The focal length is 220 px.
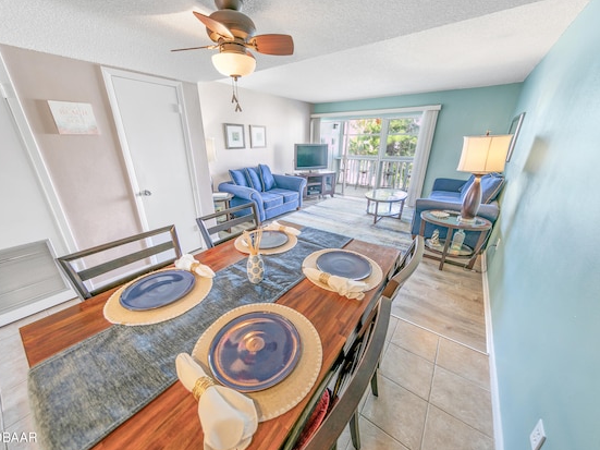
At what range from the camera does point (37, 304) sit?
1.91 meters

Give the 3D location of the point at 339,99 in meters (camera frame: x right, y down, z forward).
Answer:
(0.92, -2.95, 5.33)

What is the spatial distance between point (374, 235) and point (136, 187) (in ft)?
10.1

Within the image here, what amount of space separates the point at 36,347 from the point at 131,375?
1.27 ft

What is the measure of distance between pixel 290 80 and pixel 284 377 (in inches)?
160

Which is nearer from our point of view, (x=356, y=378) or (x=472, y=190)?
(x=356, y=378)

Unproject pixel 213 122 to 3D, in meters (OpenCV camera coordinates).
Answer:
(-1.49, -1.76, 3.87)

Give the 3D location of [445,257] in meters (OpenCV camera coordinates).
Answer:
(1.74, 0.39, 2.71)

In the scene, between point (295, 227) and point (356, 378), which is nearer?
point (356, 378)

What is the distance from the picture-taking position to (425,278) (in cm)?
245

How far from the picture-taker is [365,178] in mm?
6393

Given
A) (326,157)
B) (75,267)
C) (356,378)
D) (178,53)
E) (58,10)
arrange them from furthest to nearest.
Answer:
(326,157) → (75,267) → (178,53) → (58,10) → (356,378)

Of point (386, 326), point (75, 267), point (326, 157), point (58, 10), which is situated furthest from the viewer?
point (326, 157)

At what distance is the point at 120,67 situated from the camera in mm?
1985

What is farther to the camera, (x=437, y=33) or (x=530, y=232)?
(x=437, y=33)

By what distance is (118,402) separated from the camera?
0.59 meters

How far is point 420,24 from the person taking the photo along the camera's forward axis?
137 cm

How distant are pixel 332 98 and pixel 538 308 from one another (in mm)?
5303

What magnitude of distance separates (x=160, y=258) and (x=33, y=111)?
65.8 inches

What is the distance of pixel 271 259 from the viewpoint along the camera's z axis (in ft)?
4.23

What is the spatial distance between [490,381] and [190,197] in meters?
3.14

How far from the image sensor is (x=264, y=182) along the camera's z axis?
4.43 meters

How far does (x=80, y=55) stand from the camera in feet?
5.63
